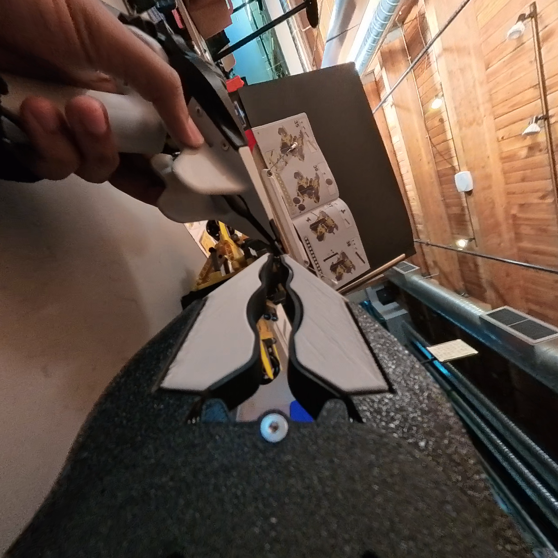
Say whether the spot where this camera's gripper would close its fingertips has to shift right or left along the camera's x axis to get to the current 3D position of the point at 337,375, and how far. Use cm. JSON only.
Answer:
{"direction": "right", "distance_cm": 1.7}

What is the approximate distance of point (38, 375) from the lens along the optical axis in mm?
118

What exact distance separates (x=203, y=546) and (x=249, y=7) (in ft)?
23.287

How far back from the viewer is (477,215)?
302.1cm

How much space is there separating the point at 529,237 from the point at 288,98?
3.862 m

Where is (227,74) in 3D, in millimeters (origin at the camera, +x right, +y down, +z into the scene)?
(-798, -3163, 3622)

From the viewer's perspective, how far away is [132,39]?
109 millimetres

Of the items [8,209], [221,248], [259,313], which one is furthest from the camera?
[221,248]

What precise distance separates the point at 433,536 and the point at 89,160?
17.9 cm

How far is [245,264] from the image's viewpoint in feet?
0.885

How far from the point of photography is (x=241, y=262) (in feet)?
0.875

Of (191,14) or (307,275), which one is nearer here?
(307,275)

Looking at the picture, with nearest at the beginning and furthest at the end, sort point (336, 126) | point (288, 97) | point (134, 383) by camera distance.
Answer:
point (134, 383)
point (288, 97)
point (336, 126)

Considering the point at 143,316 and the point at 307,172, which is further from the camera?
the point at 307,172

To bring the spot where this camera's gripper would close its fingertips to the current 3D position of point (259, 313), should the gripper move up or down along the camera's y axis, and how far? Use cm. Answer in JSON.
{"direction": "down", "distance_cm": 3.0}

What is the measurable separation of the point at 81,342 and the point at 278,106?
1.690 ft

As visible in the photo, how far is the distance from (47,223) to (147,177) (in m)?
0.069

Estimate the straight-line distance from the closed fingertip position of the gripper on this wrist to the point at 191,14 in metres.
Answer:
2.385

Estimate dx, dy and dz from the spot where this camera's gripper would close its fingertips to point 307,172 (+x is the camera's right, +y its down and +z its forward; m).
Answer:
(0.058, -0.208, 0.334)

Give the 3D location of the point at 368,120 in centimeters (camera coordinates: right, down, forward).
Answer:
(20.0, -35.7, 52.7)

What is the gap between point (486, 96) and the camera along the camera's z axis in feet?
8.674

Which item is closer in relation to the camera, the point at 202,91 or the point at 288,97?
the point at 202,91

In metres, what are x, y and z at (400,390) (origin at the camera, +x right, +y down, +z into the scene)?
(0.033, 0.030, 0.064)

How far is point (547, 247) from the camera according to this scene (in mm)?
2702

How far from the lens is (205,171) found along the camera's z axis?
0.464ft

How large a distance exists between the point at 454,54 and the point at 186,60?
3905 mm

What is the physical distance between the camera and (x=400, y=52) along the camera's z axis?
3568 millimetres
